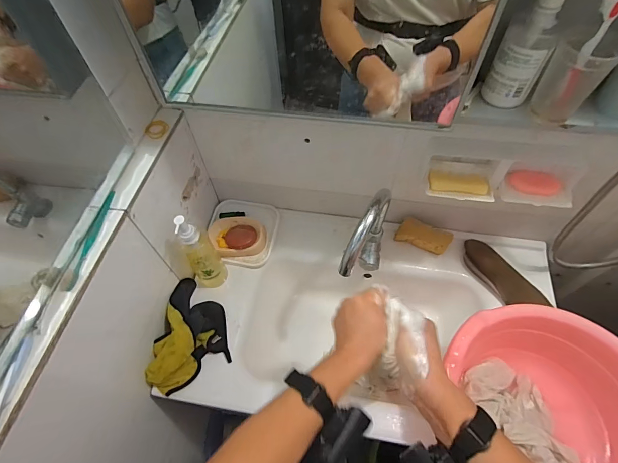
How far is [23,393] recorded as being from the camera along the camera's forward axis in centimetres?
39.9

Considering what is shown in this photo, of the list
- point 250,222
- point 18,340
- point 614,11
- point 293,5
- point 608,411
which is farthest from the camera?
point 293,5

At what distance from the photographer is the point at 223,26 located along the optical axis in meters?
0.767

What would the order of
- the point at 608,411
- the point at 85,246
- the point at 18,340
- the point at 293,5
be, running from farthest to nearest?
the point at 293,5 → the point at 608,411 → the point at 85,246 → the point at 18,340

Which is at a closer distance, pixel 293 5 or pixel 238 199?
pixel 238 199

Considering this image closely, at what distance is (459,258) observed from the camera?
2.572 ft

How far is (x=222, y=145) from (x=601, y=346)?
32.45 inches

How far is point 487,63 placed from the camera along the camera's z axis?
18.32 inches

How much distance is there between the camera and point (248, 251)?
790 millimetres

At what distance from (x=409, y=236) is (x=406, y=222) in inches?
1.27

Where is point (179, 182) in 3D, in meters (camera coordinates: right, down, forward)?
(-0.255, -0.097, 0.672)

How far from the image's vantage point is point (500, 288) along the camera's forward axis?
2.432 feet

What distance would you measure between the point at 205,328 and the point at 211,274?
0.366 ft

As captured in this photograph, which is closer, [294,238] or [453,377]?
[453,377]

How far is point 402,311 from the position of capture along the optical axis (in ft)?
1.401

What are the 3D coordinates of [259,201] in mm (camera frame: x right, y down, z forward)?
(-129, -78, 891)

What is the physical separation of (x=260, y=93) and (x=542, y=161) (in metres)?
0.767

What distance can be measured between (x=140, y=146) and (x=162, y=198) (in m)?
0.096

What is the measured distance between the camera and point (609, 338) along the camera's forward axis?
0.549 metres

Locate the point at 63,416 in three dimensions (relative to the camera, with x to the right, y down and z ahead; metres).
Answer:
(-0.368, 0.278, 0.513)

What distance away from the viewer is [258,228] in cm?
79.8

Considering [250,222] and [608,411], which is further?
[250,222]

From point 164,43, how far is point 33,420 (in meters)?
0.978
